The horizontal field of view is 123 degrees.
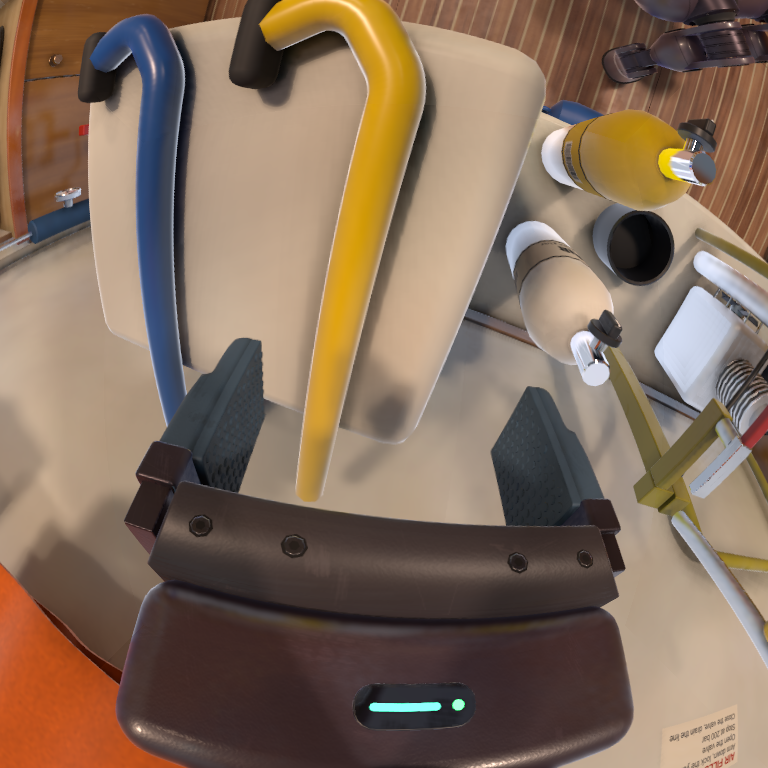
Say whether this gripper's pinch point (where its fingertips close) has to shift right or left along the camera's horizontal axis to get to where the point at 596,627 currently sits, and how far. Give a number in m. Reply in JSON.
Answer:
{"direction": "right", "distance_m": 0.039}

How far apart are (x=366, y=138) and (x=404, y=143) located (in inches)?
0.59

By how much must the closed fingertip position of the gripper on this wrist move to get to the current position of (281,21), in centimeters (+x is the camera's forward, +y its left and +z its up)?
(-4.4, 4.4, 15.5)

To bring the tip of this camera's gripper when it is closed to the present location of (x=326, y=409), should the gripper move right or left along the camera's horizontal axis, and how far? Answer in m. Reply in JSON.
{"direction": "left", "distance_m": 0.036}

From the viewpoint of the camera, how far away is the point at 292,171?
0.493 ft

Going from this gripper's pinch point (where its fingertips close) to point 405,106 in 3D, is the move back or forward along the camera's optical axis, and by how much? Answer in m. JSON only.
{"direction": "back", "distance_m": 0.025}

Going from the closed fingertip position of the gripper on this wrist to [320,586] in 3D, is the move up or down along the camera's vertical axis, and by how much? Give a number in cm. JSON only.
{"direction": "down", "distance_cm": 2.7}

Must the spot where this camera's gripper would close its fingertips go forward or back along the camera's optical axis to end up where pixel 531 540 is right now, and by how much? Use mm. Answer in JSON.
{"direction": "back", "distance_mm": 65}

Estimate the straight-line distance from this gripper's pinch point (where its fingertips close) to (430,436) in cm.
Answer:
31.4

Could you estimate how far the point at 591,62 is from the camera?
0.596 m

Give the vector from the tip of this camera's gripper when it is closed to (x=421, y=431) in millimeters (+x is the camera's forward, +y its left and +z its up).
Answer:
(307, -44, -52)

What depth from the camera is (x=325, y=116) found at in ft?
0.429

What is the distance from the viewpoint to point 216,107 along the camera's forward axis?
0.437 feet

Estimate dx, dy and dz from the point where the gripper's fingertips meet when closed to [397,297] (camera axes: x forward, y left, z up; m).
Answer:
(0.048, -0.005, 0.051)

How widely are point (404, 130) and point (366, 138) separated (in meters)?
0.015

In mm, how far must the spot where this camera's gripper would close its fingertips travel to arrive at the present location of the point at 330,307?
62

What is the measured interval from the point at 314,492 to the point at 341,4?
0.298m

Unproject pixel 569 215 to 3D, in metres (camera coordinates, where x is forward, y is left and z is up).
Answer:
(0.570, -0.357, 0.324)

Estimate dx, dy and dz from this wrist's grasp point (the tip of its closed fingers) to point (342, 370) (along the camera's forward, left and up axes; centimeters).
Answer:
(5.8, 2.4, 1.4)

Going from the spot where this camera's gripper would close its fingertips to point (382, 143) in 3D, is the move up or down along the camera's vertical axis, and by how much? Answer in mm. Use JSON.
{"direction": "up", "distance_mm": 100}
